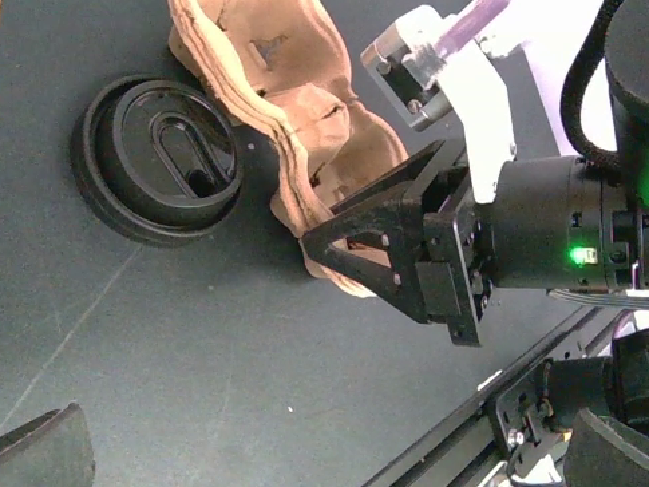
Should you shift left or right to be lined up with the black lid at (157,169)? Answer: left
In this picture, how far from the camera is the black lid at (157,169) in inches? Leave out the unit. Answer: 9.8
